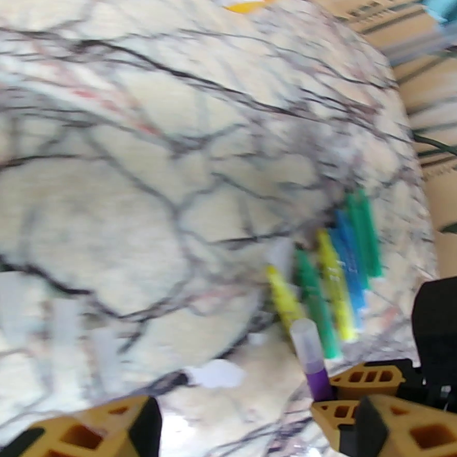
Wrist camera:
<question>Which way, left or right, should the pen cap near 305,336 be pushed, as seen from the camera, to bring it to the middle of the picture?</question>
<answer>Left.</answer>
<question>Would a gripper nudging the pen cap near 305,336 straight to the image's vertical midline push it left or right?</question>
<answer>Left.</answer>
